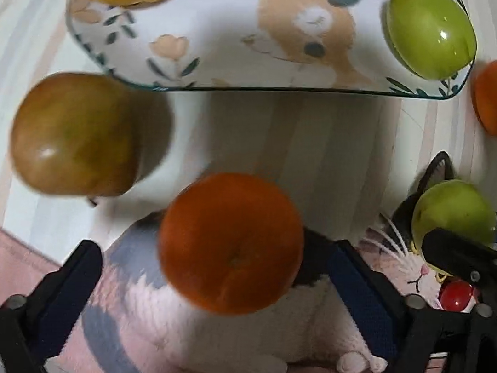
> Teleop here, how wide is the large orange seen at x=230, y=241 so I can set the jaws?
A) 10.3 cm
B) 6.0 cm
B
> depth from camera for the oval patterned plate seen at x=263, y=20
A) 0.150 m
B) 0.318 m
A
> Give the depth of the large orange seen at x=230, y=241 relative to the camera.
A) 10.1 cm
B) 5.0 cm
A
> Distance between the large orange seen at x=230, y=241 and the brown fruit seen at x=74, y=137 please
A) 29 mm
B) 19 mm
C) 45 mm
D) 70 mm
D
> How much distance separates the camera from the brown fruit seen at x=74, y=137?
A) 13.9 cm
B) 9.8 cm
B
